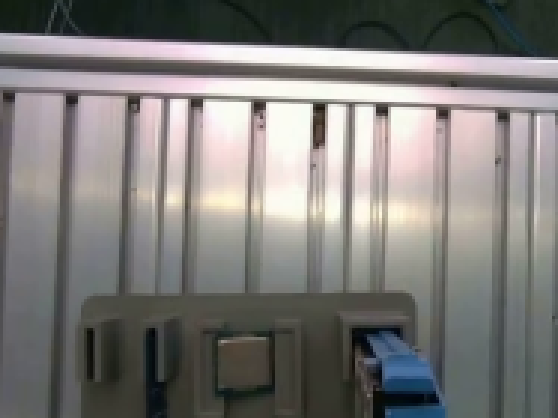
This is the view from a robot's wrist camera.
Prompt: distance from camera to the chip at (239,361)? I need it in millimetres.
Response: 314

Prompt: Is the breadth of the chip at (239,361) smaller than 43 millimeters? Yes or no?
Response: Yes.

